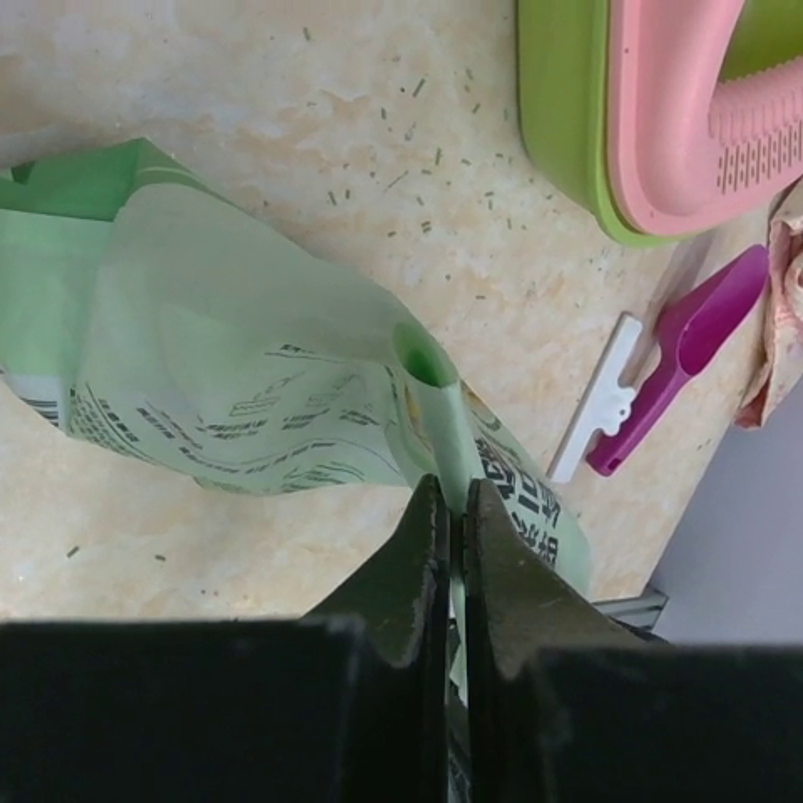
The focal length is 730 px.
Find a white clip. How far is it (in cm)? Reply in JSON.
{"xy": [601, 402], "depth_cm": 59.9}
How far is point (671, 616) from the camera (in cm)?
94.0
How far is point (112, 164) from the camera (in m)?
0.27
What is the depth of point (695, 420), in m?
0.77
